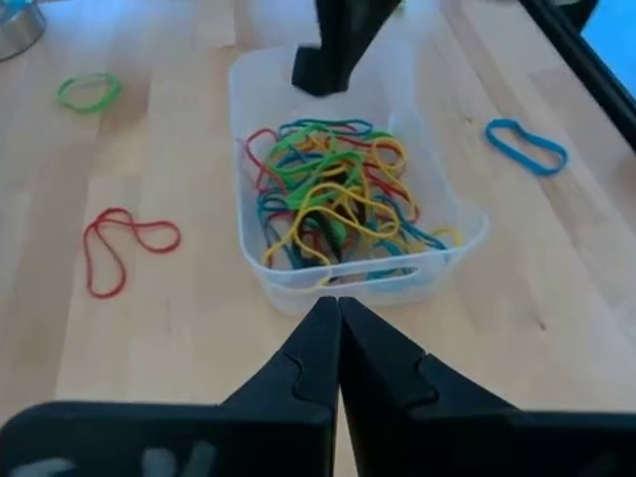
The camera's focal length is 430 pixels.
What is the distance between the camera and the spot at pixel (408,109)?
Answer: 41.2 cm
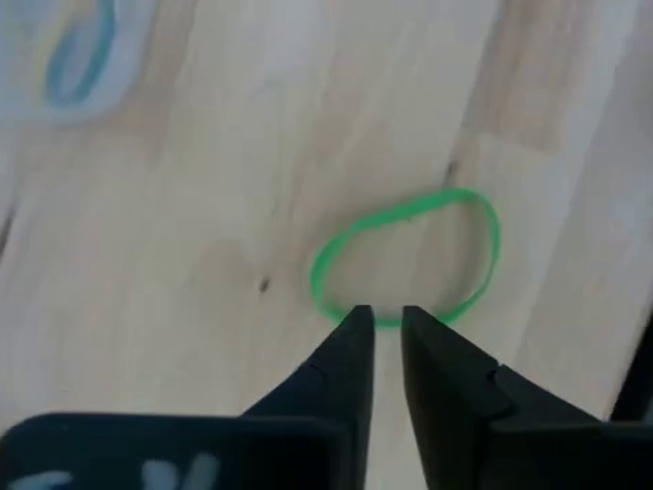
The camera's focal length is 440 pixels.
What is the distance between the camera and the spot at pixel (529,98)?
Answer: 14.9 cm
